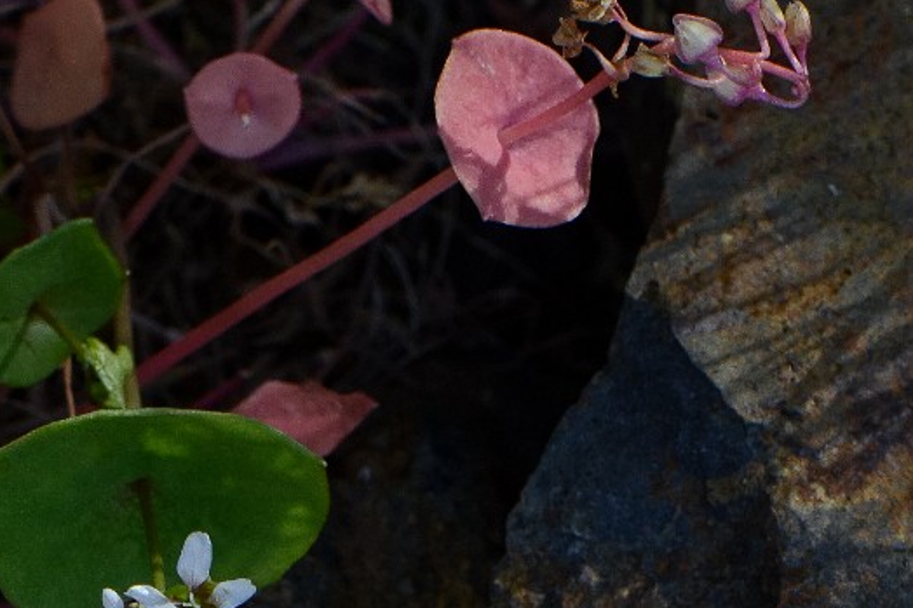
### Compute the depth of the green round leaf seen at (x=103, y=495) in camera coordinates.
In this image, the depth of the green round leaf seen at (x=103, y=495) is roughly 31.3 cm.

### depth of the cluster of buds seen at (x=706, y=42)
The z-distance from the camera to the cluster of buds seen at (x=706, y=42) is 29.2 cm.

